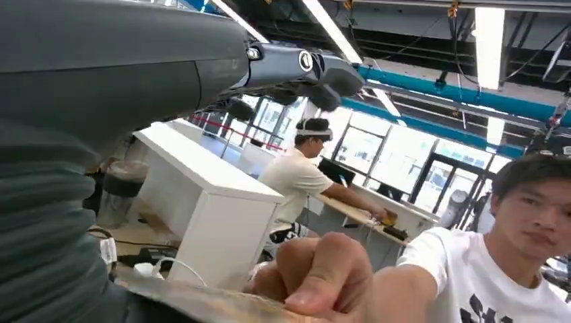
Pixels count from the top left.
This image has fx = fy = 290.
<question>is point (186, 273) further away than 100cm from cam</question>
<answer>No.</answer>
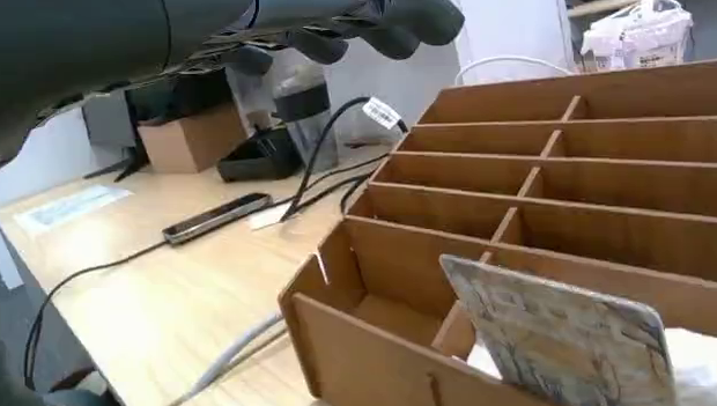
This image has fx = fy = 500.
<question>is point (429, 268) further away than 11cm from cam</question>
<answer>Yes.</answer>
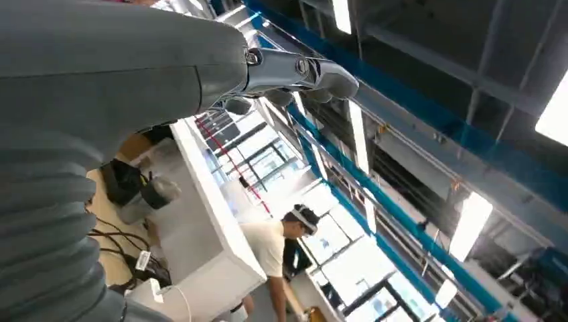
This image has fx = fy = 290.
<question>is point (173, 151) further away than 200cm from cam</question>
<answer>No.</answer>
